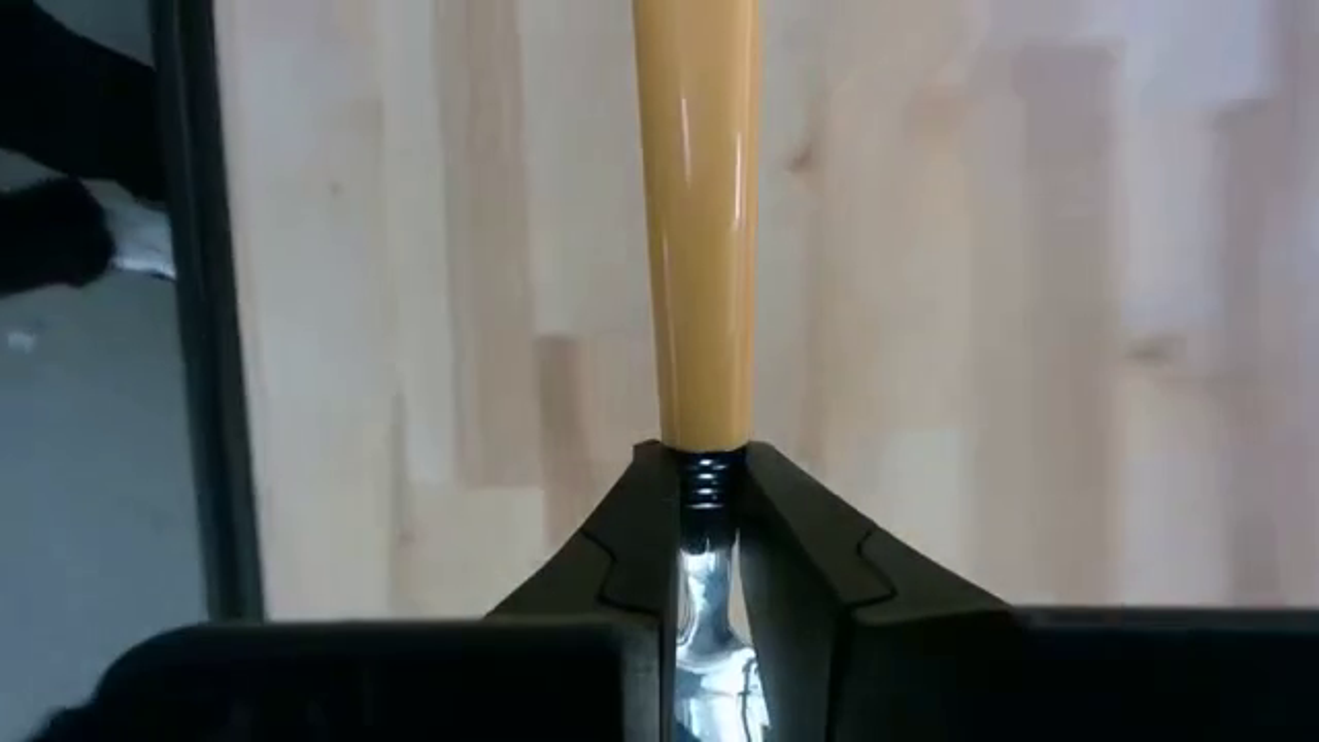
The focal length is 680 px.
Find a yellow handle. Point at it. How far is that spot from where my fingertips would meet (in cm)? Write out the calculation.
Where the fingertips would meet: at (721, 481), depth ~ 10.9 cm
Yellow handle: at (697, 34), depth ~ 8.7 cm
Ahead = object depth - fingertip depth = 8.7 - 10.9 = -2.2 cm
Right of the fingertips ~ -0.5 cm
Down from the fingertips ~ -6.1 cm
Distance = sqrt(ahead**2 + right**2 + down**2) = sqrt((-2.2)**2 + (-0.5)**2 + (-6.1)**2) = 6.5 cm
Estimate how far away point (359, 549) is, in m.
0.214
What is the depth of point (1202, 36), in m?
0.188
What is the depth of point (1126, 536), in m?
0.199
